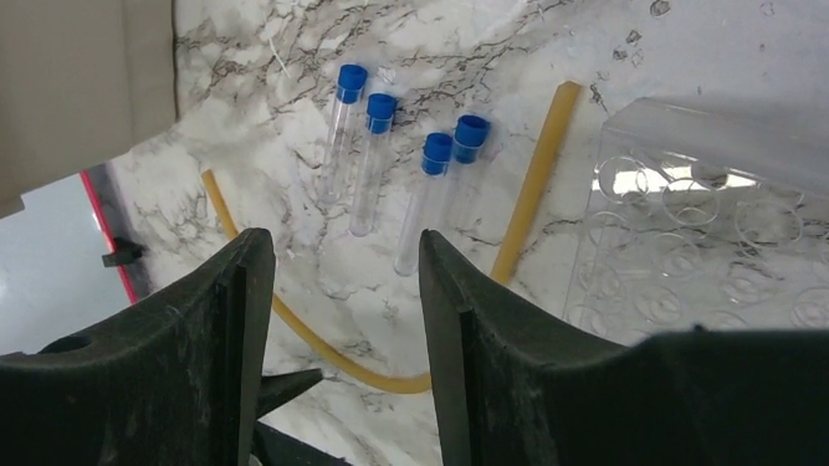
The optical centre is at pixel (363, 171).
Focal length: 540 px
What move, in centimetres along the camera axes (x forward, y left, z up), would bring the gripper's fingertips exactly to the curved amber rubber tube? (17.3, -3.5, -10.9)
